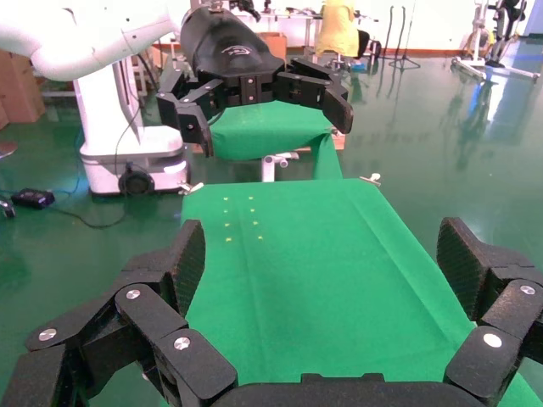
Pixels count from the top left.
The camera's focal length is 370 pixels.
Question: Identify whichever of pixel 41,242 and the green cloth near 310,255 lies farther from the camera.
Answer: Pixel 41,242

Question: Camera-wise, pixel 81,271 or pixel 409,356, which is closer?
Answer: Pixel 409,356

